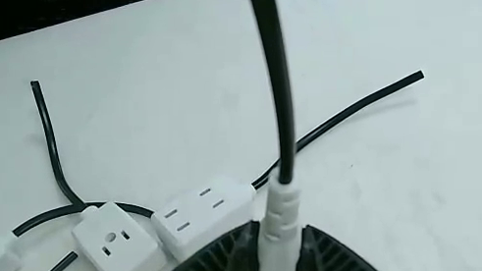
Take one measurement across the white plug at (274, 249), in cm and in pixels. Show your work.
Actual size ≈ 1.2 cm
Edges: (259, 249), (300, 251)
Size in the image = √((300 - 259)² + (251 - 249)²) = 41 px
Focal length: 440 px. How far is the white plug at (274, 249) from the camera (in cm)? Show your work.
Distance = focal length × actual size / size in the image = 440 × 1.2 / 41 = 12.9 cm
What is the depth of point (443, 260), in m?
0.230
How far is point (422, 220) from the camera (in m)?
0.245
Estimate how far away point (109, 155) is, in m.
0.308
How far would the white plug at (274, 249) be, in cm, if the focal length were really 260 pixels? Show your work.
Distance = focal length × actual size / size in the image = 260 × 1.2 / 41 = 7.6 cm
